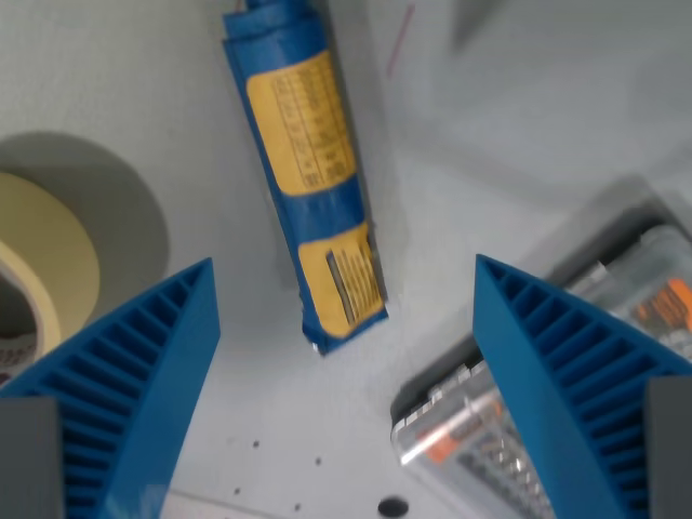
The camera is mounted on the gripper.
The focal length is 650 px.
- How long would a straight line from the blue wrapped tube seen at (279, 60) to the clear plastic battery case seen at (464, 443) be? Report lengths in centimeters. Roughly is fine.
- 21 centimeters
